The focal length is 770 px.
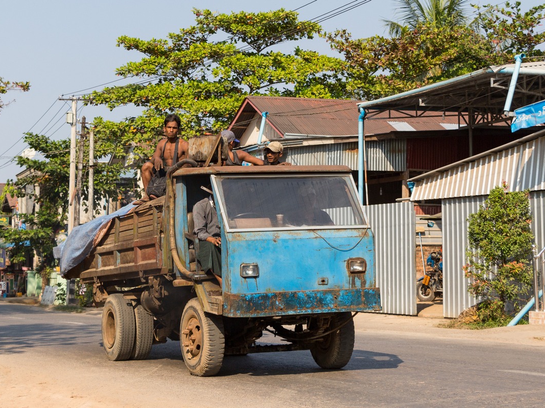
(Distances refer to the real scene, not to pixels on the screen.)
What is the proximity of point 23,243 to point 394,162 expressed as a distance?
24.9 m

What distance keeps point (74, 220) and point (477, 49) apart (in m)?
19.0

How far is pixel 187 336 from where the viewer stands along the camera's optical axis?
8.86 metres

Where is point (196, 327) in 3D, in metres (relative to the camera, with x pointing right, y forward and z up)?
(-0.86, 8.66, -1.40)

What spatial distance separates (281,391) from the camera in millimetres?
7698

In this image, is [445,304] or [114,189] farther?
[114,189]

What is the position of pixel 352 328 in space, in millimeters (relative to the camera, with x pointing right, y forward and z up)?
(943, 9081, -1473)

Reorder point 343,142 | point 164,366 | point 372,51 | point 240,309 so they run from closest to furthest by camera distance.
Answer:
1. point 240,309
2. point 164,366
3. point 343,142
4. point 372,51

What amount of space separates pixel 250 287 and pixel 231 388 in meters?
1.06

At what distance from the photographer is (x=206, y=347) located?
8.33 metres

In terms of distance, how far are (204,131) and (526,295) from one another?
2269cm

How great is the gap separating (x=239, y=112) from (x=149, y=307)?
82.8 feet

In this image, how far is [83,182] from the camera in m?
39.0

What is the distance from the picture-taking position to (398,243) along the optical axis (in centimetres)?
2000

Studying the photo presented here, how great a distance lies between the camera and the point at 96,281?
12.0 m

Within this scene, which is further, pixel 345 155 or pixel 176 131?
pixel 345 155

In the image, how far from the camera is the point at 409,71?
35649mm

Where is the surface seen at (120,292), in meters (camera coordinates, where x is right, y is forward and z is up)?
(-2.27, 11.39, -1.33)

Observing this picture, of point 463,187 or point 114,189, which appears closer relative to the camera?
point 463,187

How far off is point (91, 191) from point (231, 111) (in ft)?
25.3

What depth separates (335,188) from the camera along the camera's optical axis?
29.1ft

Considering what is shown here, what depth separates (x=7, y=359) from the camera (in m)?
11.0

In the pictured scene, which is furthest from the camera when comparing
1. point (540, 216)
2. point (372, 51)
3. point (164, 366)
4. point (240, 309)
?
point (372, 51)
